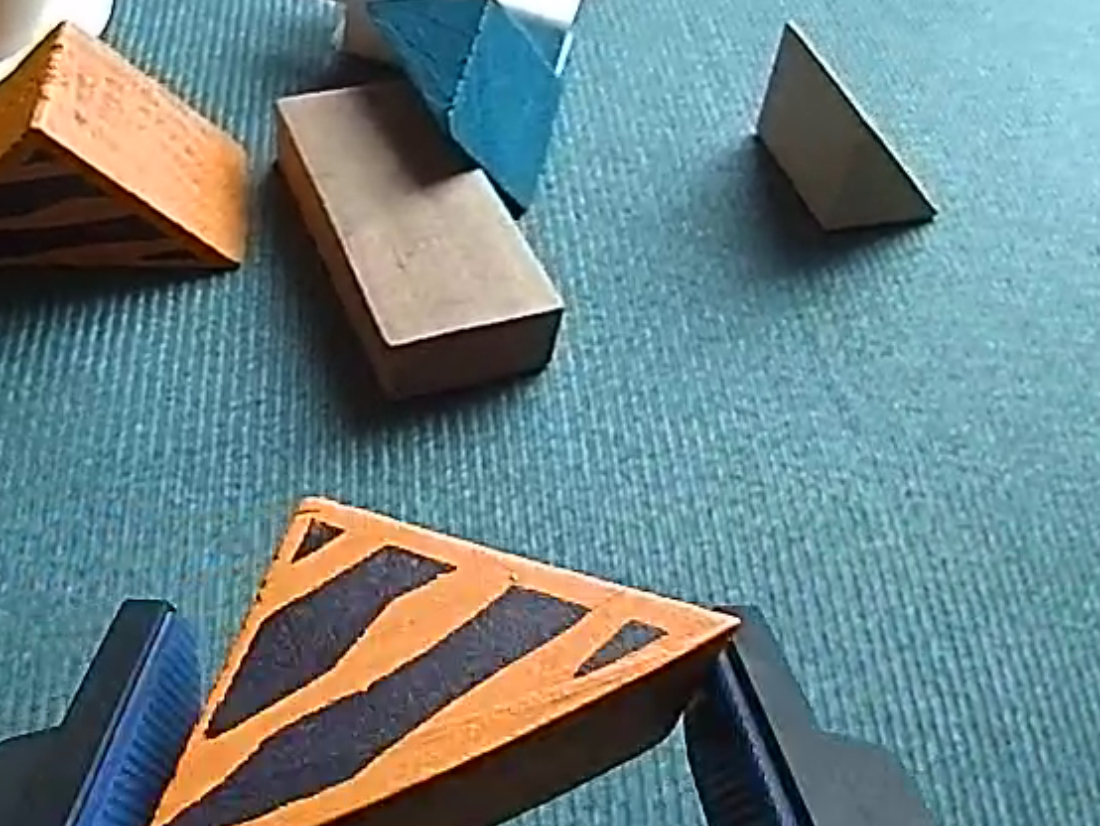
Switching this landscape shot to portrait by rotating it 90 degrees to the left, is the orange block located at column 84, row 161 below or above the brown block located at column 447, row 296? Format: JSON
Answer:
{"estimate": "below"}
To find the orange block located at column 84, row 161 in the image after spotting the blue block located at column 469, row 54, should I look right or left? Format: JSON
Answer:
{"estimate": "left"}
